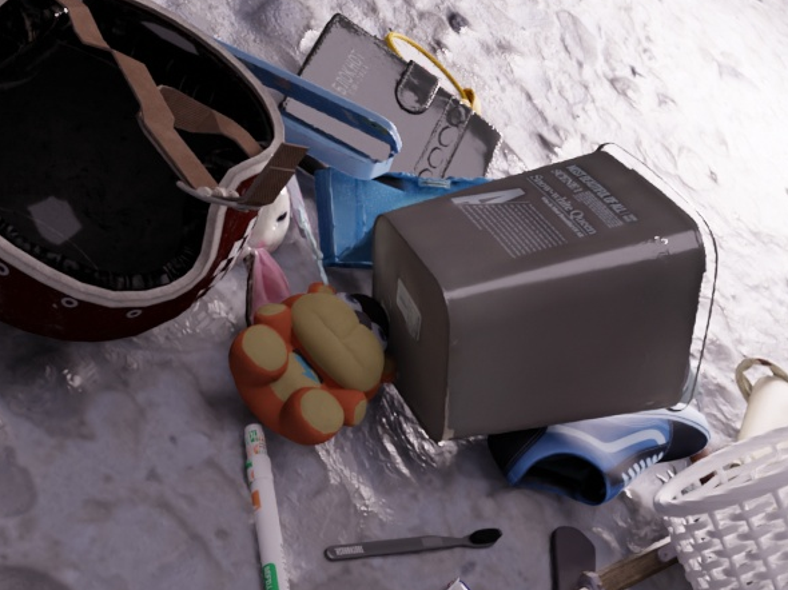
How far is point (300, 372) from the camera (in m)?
0.881
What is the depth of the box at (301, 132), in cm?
106.6
